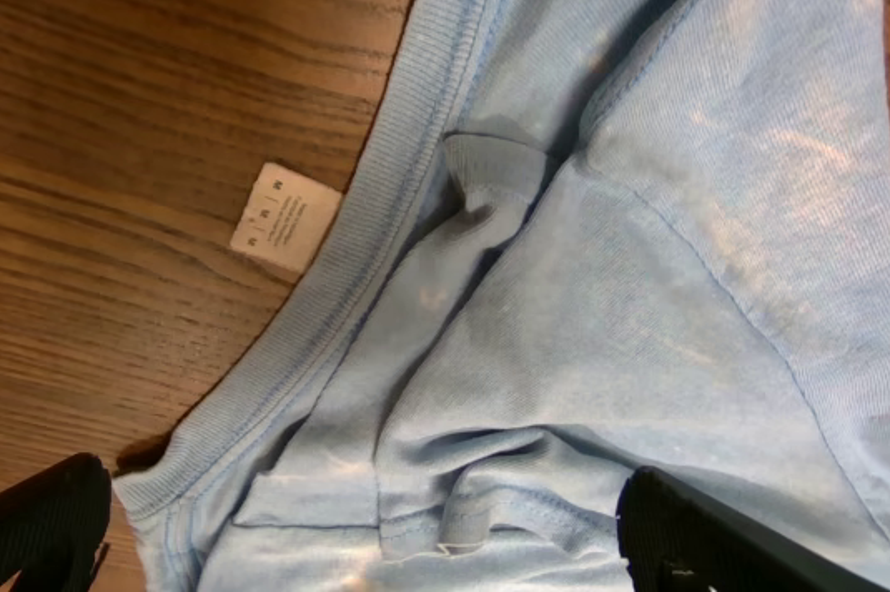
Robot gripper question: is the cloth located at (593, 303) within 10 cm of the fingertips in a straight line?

yep

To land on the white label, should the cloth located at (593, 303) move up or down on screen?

up

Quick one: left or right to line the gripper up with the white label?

left

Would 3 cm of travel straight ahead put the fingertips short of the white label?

yep

